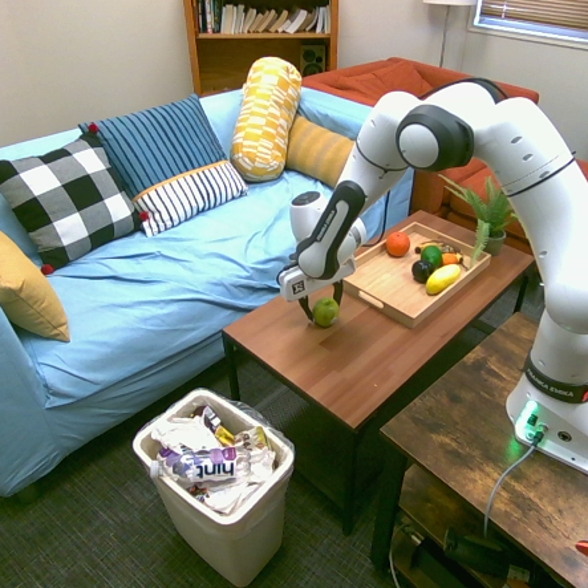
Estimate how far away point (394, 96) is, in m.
0.895
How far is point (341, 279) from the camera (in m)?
1.336
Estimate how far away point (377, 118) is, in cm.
90.9
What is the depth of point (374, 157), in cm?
94.0
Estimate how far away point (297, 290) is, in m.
1.272
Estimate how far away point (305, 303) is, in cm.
131.6
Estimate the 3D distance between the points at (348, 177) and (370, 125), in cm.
10.5
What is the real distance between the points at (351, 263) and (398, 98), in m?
0.506
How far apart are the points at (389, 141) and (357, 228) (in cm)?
27.2
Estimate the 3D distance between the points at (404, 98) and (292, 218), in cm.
39.1
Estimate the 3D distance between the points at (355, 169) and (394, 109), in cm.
13.7
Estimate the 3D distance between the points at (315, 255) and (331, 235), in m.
0.062
